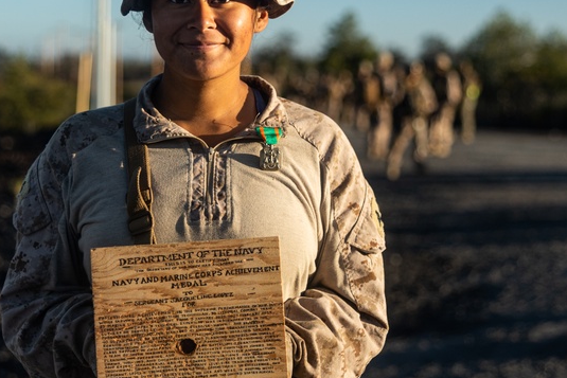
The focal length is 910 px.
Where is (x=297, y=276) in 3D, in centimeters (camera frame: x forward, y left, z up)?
(215, -3, -21)

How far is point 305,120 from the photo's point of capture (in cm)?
226

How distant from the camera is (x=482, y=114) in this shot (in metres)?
44.6

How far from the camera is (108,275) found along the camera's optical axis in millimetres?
1825

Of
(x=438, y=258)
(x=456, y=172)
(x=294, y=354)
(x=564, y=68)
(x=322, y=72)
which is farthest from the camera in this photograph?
(x=322, y=72)

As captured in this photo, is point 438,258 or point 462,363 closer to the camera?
point 462,363

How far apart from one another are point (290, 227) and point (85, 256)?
482 mm

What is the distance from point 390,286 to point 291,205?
271 inches

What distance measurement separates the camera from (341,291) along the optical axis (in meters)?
2.16

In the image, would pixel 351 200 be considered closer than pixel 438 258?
Yes

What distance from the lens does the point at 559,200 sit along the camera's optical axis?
1373 cm

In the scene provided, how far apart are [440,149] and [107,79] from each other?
27.1 ft

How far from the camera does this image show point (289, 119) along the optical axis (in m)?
2.24

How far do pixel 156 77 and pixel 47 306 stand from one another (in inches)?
25.0

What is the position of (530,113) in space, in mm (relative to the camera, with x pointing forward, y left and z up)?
(41623, -10951, 3364)

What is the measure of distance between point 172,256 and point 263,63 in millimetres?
51903

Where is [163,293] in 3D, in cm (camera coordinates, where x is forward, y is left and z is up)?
(184, 25, -22)

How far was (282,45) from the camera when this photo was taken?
6284cm

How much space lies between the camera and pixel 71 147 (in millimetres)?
2144

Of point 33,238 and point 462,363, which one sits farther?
point 462,363

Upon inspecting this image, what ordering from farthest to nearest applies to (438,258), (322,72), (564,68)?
(322,72) > (564,68) > (438,258)

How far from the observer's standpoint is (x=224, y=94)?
7.23ft

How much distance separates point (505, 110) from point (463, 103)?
16.1 m
